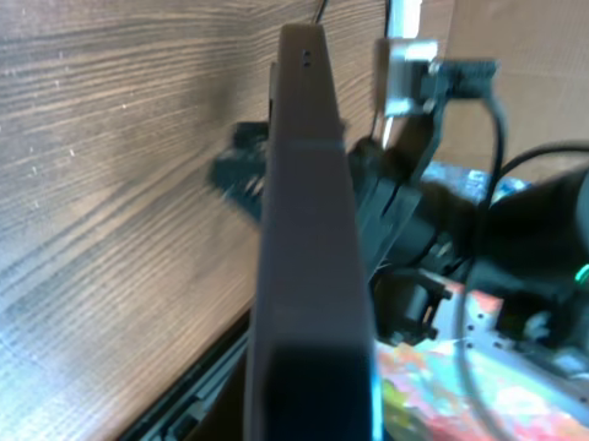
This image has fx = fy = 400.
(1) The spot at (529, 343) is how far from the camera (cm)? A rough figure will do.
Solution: Roughly 26 centimetres from the viewpoint.
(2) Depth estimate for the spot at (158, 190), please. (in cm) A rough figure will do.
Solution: 28 centimetres from the camera.
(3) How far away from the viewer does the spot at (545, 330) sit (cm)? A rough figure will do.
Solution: It's about 25 centimetres away.
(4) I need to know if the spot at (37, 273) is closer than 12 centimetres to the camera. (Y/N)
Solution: N
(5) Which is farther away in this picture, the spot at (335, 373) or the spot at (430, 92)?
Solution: Looks like the spot at (430, 92).
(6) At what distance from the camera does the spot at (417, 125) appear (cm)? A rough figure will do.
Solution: It's roughly 23 centimetres from the lens.
